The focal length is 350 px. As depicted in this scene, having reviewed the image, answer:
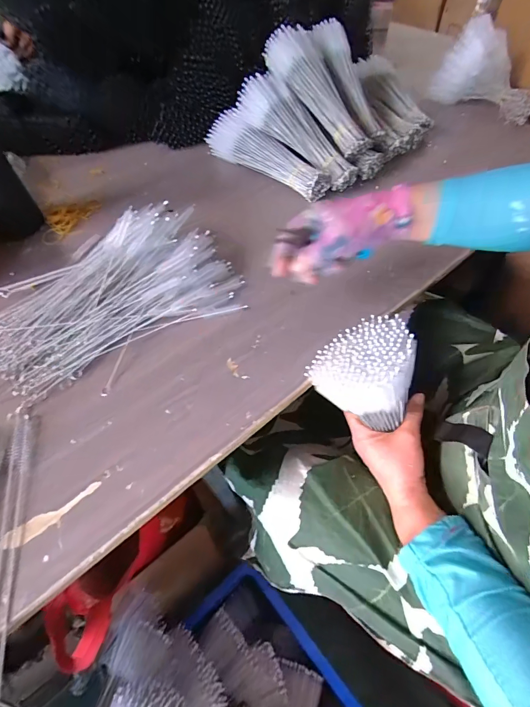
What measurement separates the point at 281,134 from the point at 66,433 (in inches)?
22.09

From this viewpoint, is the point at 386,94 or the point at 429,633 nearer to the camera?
the point at 429,633

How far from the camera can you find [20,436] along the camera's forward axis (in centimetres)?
36.8

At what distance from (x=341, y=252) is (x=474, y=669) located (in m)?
0.360

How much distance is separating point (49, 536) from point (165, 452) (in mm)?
109

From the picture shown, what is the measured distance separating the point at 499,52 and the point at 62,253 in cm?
91.3

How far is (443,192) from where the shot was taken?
1.070 ft

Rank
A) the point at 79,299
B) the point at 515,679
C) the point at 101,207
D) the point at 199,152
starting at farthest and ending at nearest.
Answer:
the point at 199,152 → the point at 101,207 → the point at 79,299 → the point at 515,679

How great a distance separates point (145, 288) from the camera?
0.431m

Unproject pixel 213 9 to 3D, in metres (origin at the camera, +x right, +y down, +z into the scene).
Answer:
(-0.101, -0.678, 0.629)

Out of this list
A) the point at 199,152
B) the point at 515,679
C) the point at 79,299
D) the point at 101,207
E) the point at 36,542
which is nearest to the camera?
the point at 515,679

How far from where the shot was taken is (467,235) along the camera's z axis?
1.141 ft

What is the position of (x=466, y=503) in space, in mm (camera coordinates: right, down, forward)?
(200, 145, 354)

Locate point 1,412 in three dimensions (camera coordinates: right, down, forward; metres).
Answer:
(-0.268, 0.057, 0.382)

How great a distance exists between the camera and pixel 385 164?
595 mm

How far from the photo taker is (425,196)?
1.076ft

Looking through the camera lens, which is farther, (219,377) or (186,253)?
(186,253)

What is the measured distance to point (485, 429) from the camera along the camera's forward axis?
34.7 centimetres

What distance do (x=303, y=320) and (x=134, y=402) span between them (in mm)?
213

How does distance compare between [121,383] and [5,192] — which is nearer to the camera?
[121,383]

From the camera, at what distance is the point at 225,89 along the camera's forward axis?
65.7cm

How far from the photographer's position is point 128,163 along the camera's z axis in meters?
0.646

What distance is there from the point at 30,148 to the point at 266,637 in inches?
39.42
